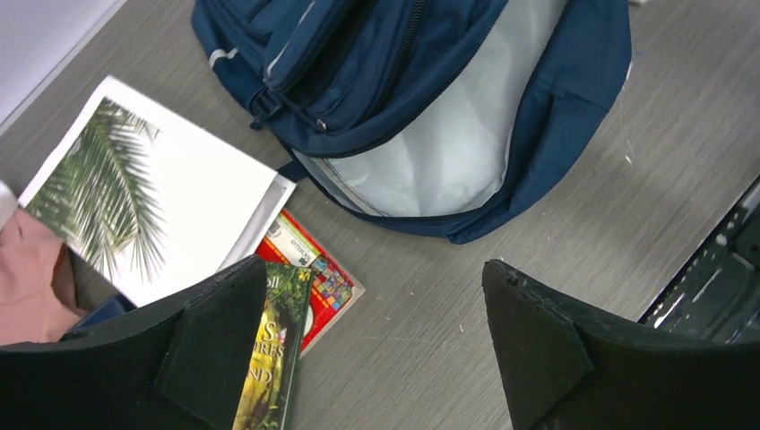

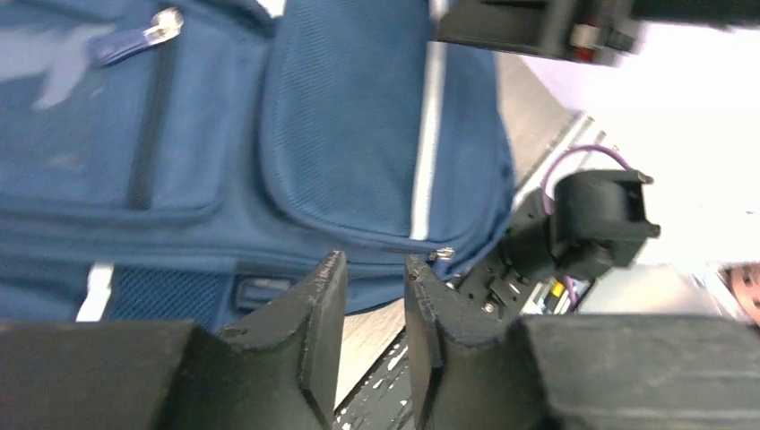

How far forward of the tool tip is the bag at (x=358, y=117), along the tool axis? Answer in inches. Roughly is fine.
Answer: 4 inches.
